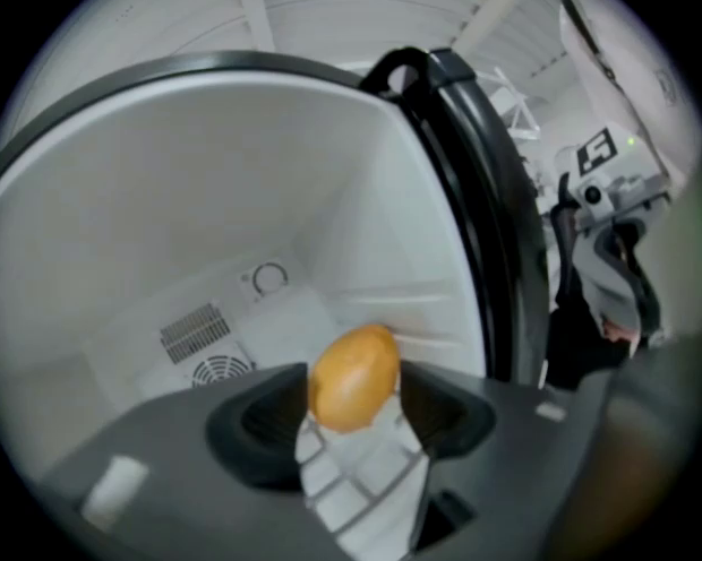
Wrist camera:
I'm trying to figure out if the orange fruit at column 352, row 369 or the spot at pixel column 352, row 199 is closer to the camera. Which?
The orange fruit at column 352, row 369
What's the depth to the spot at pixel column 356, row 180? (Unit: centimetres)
11.0 centimetres
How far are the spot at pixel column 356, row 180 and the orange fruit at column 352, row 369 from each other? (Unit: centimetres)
12.3 centimetres
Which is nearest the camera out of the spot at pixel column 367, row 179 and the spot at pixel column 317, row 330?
The spot at pixel column 367, row 179
